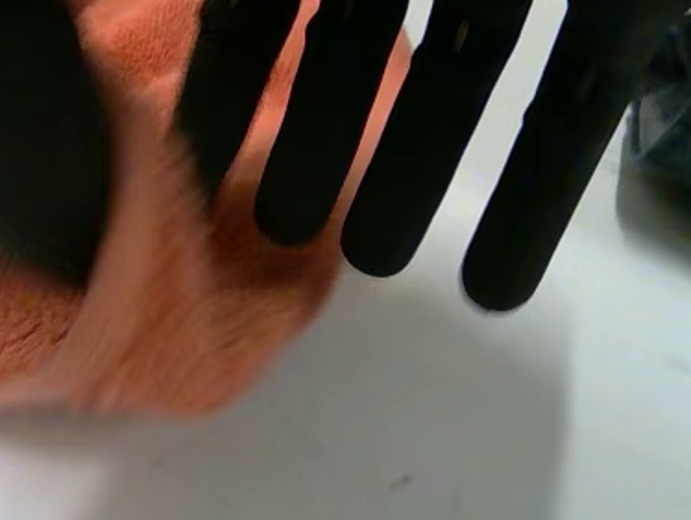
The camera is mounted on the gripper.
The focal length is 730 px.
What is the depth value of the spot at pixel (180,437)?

The camera is 0.134 metres from the spot at pixel (180,437).

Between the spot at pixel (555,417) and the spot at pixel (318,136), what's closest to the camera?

It's the spot at pixel (318,136).

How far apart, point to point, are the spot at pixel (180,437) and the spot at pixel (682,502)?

0.105 metres

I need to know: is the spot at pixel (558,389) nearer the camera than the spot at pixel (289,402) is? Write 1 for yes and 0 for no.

0

